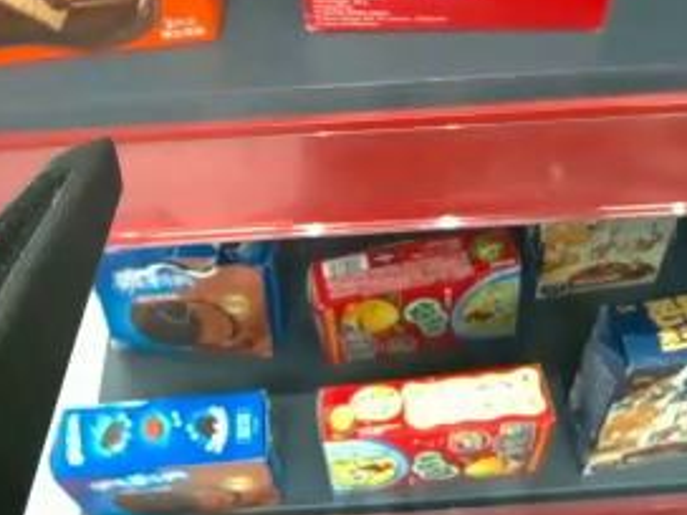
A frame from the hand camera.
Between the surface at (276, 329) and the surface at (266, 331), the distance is 1.3 cm.
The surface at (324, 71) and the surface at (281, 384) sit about 41.6 cm from each other.
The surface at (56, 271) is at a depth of 10.4 cm.
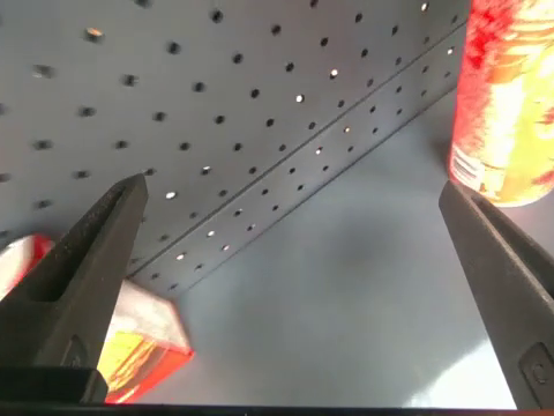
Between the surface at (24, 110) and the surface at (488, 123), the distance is 21.9 cm.
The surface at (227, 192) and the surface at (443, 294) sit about 15.3 cm from each other.
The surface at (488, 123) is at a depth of 20.0 cm.
